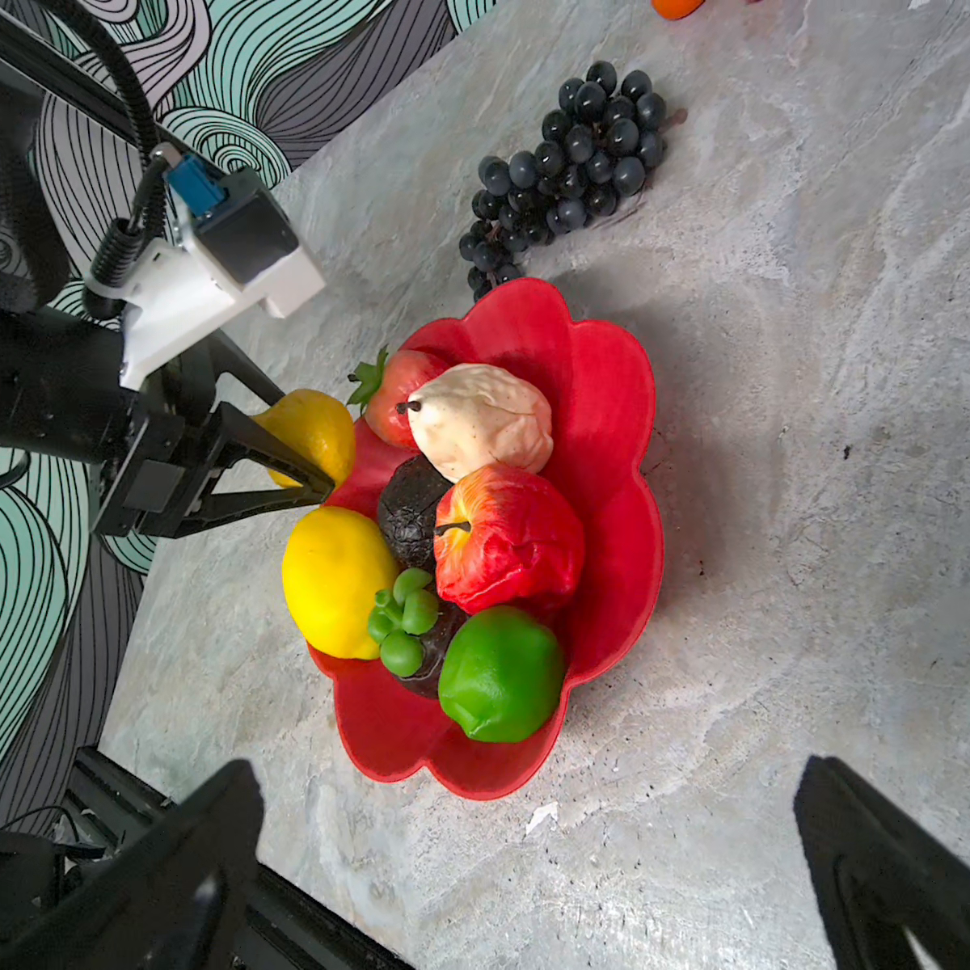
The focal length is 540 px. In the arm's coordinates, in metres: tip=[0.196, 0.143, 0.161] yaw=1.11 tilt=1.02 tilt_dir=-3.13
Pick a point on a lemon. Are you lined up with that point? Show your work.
Lemon: at (340, 563)
Where the gripper would land, going straight down: (765, 759)
Offset right in the image ≈ -0.192 m
Offset up in the image ≈ 0.087 m
Image right, in the arm's axes = (cos(yaw), sin(yaw)) = (cos(1.11), sin(1.11)) = (0.445, 0.896)
Image up, in the arm's axes = (-sin(yaw), cos(yaw)) = (-0.896, 0.445)
Move = offset right × image right + offset up × image up = -0.192 × (0.445, 0.896) + 0.087 × (-0.896, 0.445) = (-0.163, -0.133) m
Goal = tip + move = (0.196, 0.143) + (-0.163, -0.133) = (0.033, 0.010) m
Distance to move = √((-0.163)² + (-0.133)²) = 0.210 m
Lined up (within 0.02 m)? 0.210 ≥ 0.02, so no
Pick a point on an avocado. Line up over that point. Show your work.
Avocado: at (416, 490)
Where the gripper would land, going straight down: (765, 759)
Offset right in the image ≈ -0.153 m
Offset up in the image ≈ 0.124 m
Image right, in the arm's axes = (cos(yaw), sin(yaw)) = (cos(1.11), sin(1.11)) = (0.445, 0.896)
Image up, in the arm's axes = (-sin(yaw), cos(yaw)) = (-0.896, 0.445)
Move = offset right × image right + offset up × image up = -0.153 × (0.445, 0.896) + 0.124 × (-0.896, 0.445) = (-0.179, -0.082) m
Goal = tip + move = (0.196, 0.143) + (-0.179, -0.082) = (0.017, 0.061) m
Distance to move = √((-0.179)² + (-0.082)²) = 0.197 m
Lined up before the move (within 0.02 m)? 0.197 ≥ 0.02, so no
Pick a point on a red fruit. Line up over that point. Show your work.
Red fruit: at (389, 378)
Where the gripper would land, going straight down: (765, 759)
Offset right in the image ≈ -0.165 m
Offset up in the image ≈ 0.188 m
Image right, in the arm's axes = (cos(yaw), sin(yaw)) = (cos(1.11), sin(1.11)) = (0.445, 0.896)
Image up, in the arm's axes = (-sin(yaw), cos(yaw)) = (-0.896, 0.445)
Move = offset right × image right + offset up × image up = -0.165 × (0.445, 0.896) + 0.188 × (-0.896, 0.445) = (-0.242, -0.064) m
Goal = tip + move = (0.196, 0.143) + (-0.242, -0.064) = (-0.046, 0.079) m
Distance to move = √((-0.242)² + (-0.064)²) = 0.250 m
Lined up before the move (within 0.02 m)? 0.250 ≥ 0.02, so no
